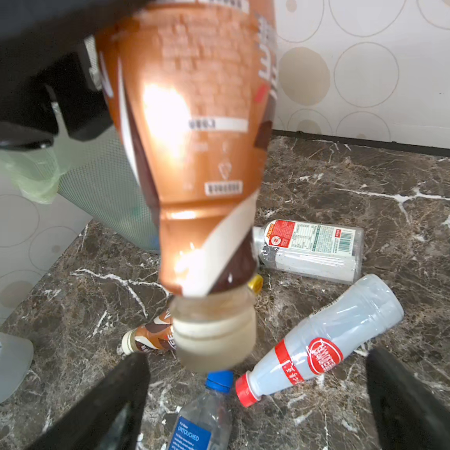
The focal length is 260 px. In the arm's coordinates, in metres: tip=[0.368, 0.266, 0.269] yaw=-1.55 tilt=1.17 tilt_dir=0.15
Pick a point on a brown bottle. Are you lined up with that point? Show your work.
Brown bottle: at (188, 54)
Spot straight below the gripper: (257, 363)
Gap right in the picture ≈ 0.005 m, ignoring height (the point only appears left of the landing spot because of the viewpoint)
Gap up in the picture ≈ 0.054 m
Picture right, in the arm's axes = (cos(yaw), sin(yaw)) = (cos(-1.55), sin(-1.55)) = (0.021, -1.000)
Picture up, in the arm's axes = (-sin(yaw), cos(yaw)) = (1.000, 0.021)
Move = gap right · picture right + gap up · picture up = 0.005 · (0.021, -1.000) + 0.054 · (1.000, 0.021) = (0.054, -0.004) m
New position = tip + move = (0.368, 0.266) + (0.054, -0.004) = (0.422, 0.262) m
Distance to move = √(0.054² + (-0.004)²) = 0.054 m
Lined up (within 0.02 m)? 0.054 ≥ 0.02, so no
